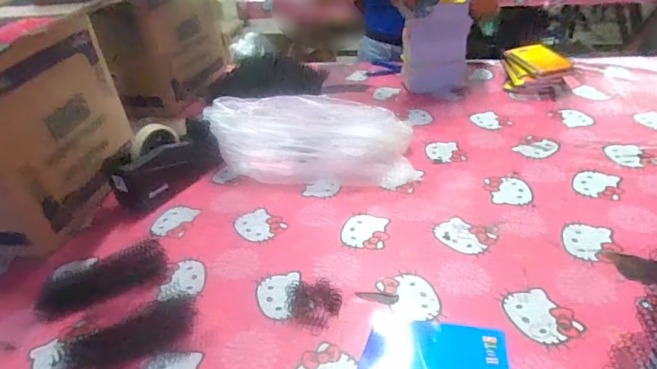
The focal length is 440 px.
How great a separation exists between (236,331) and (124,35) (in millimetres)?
732

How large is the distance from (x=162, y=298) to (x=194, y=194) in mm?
264

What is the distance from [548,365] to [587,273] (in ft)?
0.544

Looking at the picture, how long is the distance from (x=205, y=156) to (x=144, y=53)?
1.165 feet

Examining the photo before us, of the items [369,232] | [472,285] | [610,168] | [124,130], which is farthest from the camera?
[124,130]

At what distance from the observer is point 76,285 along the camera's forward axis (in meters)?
0.652

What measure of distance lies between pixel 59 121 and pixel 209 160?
25.9 cm

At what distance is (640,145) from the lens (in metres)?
0.832

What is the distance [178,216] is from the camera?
0.779m

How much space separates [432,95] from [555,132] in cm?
31.9

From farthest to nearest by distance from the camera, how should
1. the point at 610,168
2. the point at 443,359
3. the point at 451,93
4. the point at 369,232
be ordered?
the point at 451,93, the point at 610,168, the point at 369,232, the point at 443,359

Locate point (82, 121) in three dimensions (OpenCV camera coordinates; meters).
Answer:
(-0.436, -0.112, 0.782)

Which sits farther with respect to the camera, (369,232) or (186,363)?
(369,232)

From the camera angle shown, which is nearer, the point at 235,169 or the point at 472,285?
the point at 472,285

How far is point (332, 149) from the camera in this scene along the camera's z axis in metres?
0.807

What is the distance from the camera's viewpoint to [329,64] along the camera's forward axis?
1316 millimetres

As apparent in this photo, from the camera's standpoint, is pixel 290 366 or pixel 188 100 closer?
pixel 290 366

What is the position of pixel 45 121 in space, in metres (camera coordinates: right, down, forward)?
(-0.464, -0.104, 0.723)

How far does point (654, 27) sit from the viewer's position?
2.235 meters

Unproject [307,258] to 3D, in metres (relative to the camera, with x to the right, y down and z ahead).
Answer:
(-0.031, 0.110, 0.656)

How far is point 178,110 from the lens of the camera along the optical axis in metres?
1.160

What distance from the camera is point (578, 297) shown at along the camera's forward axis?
0.553 m

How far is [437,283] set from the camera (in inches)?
23.52
